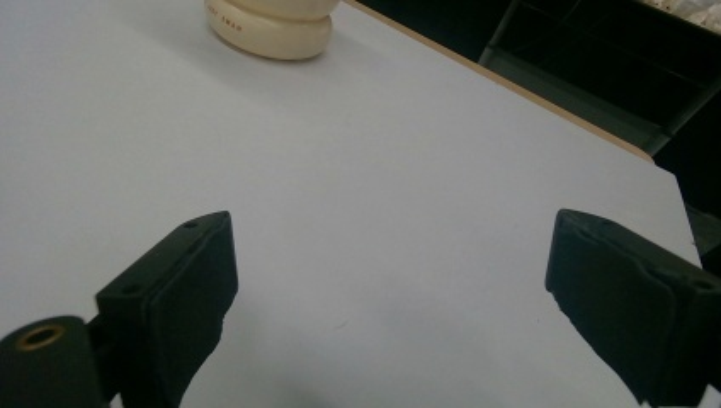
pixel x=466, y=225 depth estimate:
224 millimetres
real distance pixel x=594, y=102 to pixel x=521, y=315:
1691 millimetres
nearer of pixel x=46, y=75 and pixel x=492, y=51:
pixel x=46, y=75
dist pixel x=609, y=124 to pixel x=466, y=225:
1676 millimetres
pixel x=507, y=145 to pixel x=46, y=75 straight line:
321 millimetres
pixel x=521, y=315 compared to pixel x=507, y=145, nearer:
pixel x=521, y=315
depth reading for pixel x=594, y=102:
1536 millimetres
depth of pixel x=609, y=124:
1538 millimetres
